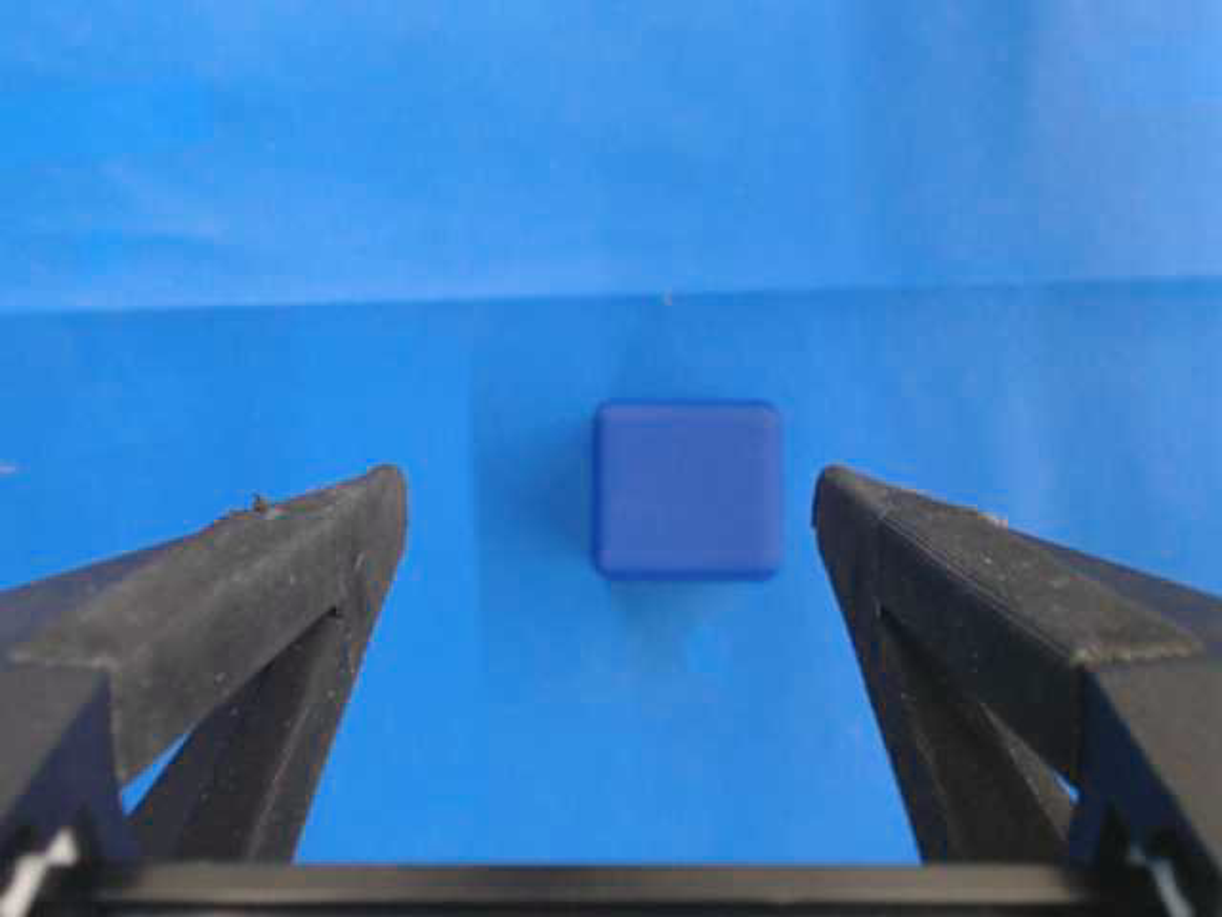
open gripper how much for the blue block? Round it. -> roughly 4cm
